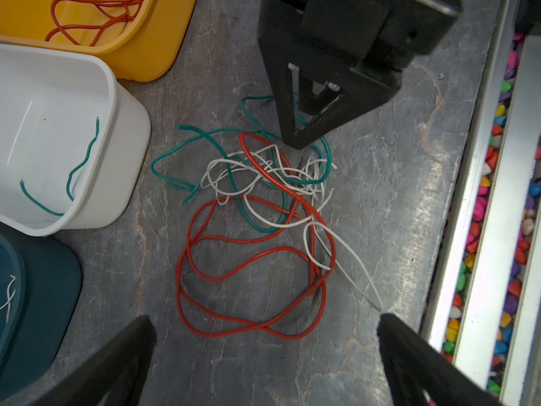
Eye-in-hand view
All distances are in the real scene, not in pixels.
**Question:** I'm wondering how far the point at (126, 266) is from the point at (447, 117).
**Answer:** 33.2 centimeters

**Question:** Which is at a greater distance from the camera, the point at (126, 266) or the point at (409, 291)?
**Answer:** The point at (126, 266)

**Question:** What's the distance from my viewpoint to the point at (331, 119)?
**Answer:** 12.4 centimeters

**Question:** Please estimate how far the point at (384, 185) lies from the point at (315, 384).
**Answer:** 16.2 centimeters

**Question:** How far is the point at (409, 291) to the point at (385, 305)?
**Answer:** 2.1 centimeters

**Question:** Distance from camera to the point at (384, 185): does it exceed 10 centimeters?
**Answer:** Yes

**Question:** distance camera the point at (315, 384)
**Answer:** 18.8 centimeters

